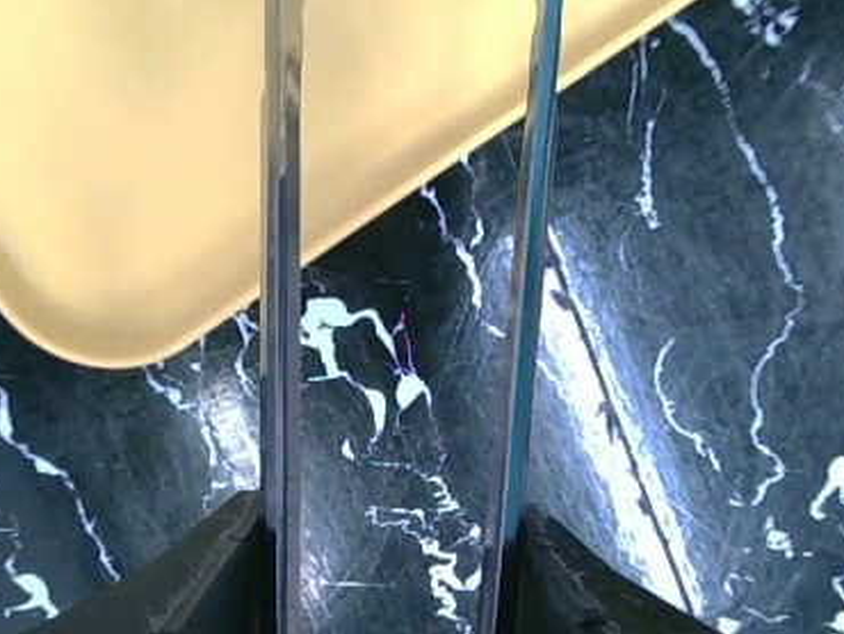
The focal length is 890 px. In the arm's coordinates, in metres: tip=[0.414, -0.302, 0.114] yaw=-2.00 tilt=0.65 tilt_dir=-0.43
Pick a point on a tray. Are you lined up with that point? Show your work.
Tray: pixel (33, 23)
Where the gripper would land if lowered straight down: (397, 402)
Error right in the image ~ -0.092 m
Error up in the image ~ 0.096 m
Image right, in the arm's axes = (cos(yaw), sin(yaw)) = (cos(-2.00), sin(-2.00)) = (-0.416, -0.909)
Image up, in the arm's axes = (-sin(yaw), cos(yaw)) = (0.909, -0.416)
Move = error right * image right + error up * image up = -0.092 * (-0.416, -0.909) + 0.096 * (0.909, -0.416) = (0.126, 0.044) m
New position = tip + move = (0.414, -0.302) + (0.126, 0.044) = (0.540, -0.258) m
Distance to move = sqrt(0.126**2 + 0.044**2) = 0.133 m
Lined up (within 0.02 m)? 0.133 >= 0.02, so no
